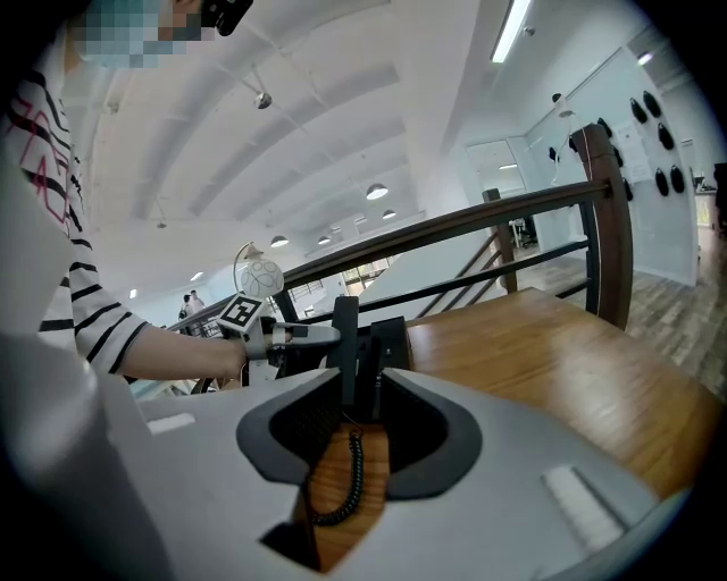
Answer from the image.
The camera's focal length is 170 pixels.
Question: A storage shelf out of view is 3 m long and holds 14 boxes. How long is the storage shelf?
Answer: 3 m

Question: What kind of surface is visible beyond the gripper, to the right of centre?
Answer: It is a shiny brown wooden surface, like a tabletop.

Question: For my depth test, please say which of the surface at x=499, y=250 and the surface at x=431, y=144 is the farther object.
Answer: the surface at x=431, y=144

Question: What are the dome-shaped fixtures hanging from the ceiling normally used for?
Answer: They are normally used for lighting the room.

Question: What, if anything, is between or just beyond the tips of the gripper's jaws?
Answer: A black object

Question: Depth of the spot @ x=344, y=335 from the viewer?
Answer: 27 centimeters

